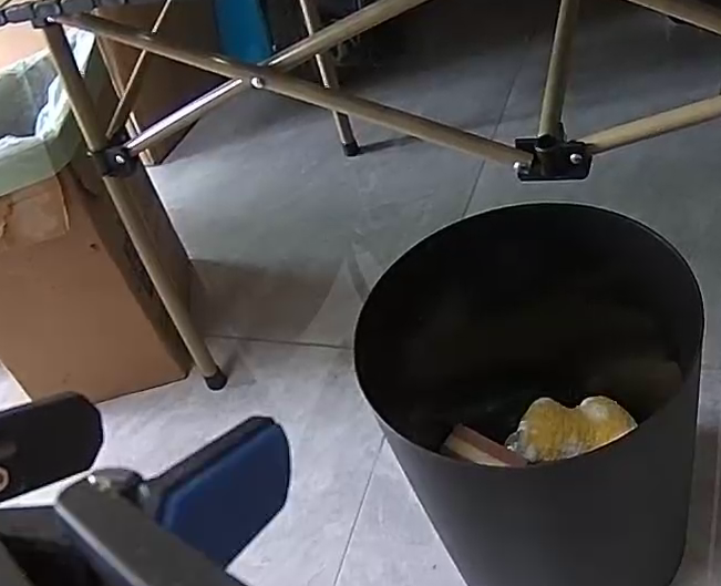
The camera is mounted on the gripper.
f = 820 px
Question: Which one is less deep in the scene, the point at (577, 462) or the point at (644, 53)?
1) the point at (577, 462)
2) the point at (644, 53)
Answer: 1

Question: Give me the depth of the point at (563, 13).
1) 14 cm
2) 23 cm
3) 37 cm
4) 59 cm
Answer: 4

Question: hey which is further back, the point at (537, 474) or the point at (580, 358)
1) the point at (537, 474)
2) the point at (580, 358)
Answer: 2

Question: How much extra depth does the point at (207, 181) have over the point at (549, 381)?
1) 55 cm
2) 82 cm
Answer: 1

